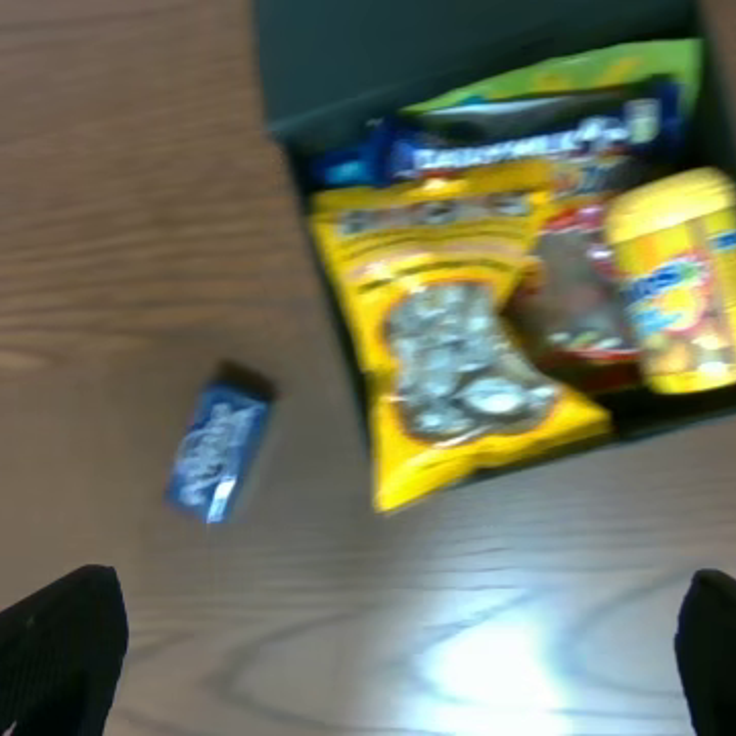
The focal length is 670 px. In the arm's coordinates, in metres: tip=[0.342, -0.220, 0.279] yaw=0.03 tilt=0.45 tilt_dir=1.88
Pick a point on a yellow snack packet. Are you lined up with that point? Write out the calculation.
Yellow snack packet: at (424, 242)
Going straight down, the gripper lands at: (453, 432)
Offset right in the image ≈ -0.013 m
Offset up in the image ≈ 0.084 m
Image right, in the arm's axes = (cos(yaw), sin(yaw)) = (cos(0.03), sin(0.03)) = (1.000, 0.030)
Image up, in the arm's axes = (-sin(yaw), cos(yaw)) = (-0.030, 1.000)
Move = offset right × image right + offset up × image up = -0.013 × (1.000, 0.030) + 0.084 × (-0.030, 1.000) = (-0.016, 0.084) m
Target = tip + move = (0.342, -0.220) + (-0.016, 0.084) = (0.326, -0.136) m
Length of the move = √((-0.016)² + 0.084²) = 0.086 m
Lined up (within 0.02 m)? 0.086 ≥ 0.02, so no
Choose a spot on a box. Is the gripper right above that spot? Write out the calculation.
Box: at (360, 60)
Going straight down, the gripper lands at: (453, 432)
Offset right in the image ≈ -0.045 m
Offset up in the image ≈ 0.170 m
Image right, in the arm's axes = (cos(yaw), sin(yaw)) = (cos(0.03), sin(0.03)) = (1.000, 0.030)
Image up, in the arm's axes = (-sin(yaw), cos(yaw)) = (-0.030, 1.000)
Move = offset right × image right + offset up × image up = -0.045 × (1.000, 0.030) + 0.170 × (-0.030, 1.000) = (-0.050, 0.169) m
Target = tip + move = (0.342, -0.220) + (-0.050, 0.169) = (0.292, -0.051) m
Length of the move = √((-0.050)² + 0.169²) = 0.176 m
Lined up (within 0.02 m)? 0.176 ≥ 0.02, so no
